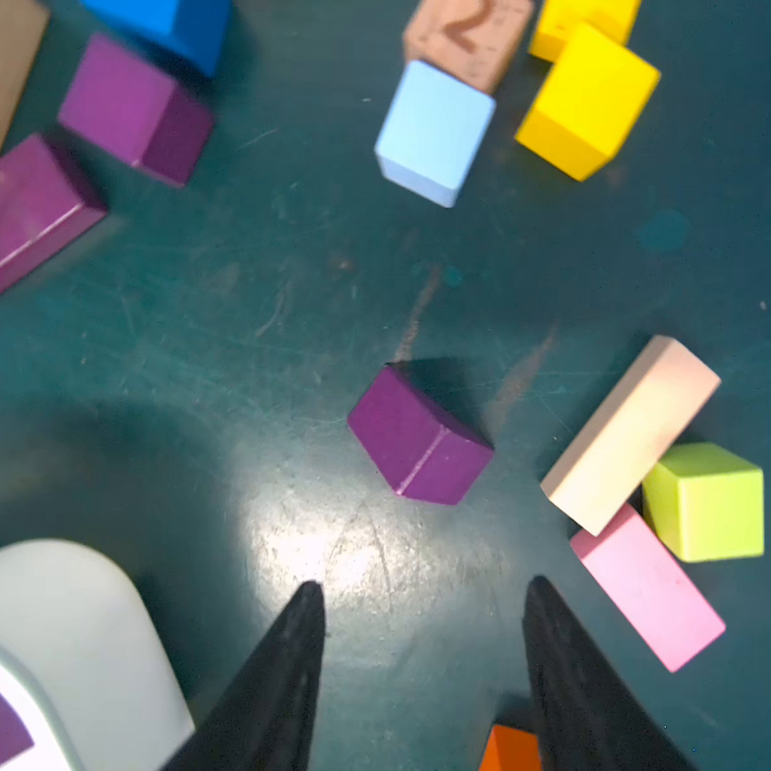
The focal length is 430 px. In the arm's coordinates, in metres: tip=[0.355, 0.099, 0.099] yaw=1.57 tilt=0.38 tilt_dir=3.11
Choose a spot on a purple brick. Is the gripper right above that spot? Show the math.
Purple brick: pixel (419, 434)
Going straight down, the gripper lands at: (414, 502)
Error right in the image ≈ 0.002 m
Error up in the image ≈ 0.024 m
Image right, in the arm's axes = (cos(yaw), sin(yaw)) = (cos(1.57), sin(1.57)) = (0.001, 1.000)
Image up, in the arm's axes = (-sin(yaw), cos(yaw)) = (-1.000, 0.001)
Move = error right × image right + error up × image up = 0.002 × (0.001, 1.000) + 0.024 × (-1.000, 0.001) = (-0.024, 0.002) m
Goal = tip + move = (0.355, 0.099) + (-0.024, 0.002) = (0.331, 0.101) m
Length of the move = √((-0.024)² + 0.002²) = 0.024 m
Lined up (within 0.02 m)? 0.024 ≥ 0.02, so no
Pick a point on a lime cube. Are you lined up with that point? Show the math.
Lime cube: pixel (707, 500)
Going straight down, the gripper lands at: (414, 502)
Error right in the image ≈ 0.102 m
Error up in the image ≈ 0.002 m
Image right, in the arm's axes = (cos(yaw), sin(yaw)) = (cos(1.57), sin(1.57)) = (0.001, 1.000)
Image up, in the arm's axes = (-sin(yaw), cos(yaw)) = (-1.000, 0.001)
Move = error right × image right + error up × image up = 0.102 × (0.001, 1.000) + 0.002 × (-1.000, 0.001) = (-0.002, 0.102) m
Goal = tip + move = (0.355, 0.099) + (-0.002, 0.102) = (0.353, 0.201) m
Length of the move = √((-0.002)² + 0.102²) = 0.102 m
Lined up (within 0.02 m)? 0.102 ≥ 0.02, so no
